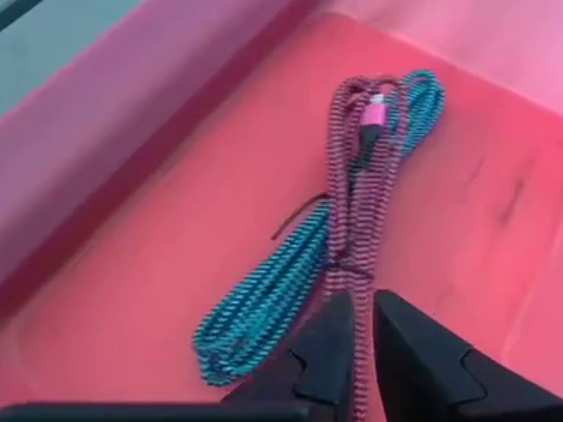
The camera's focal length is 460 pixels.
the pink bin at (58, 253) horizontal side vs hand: left
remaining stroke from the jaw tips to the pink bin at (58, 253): 3 inches
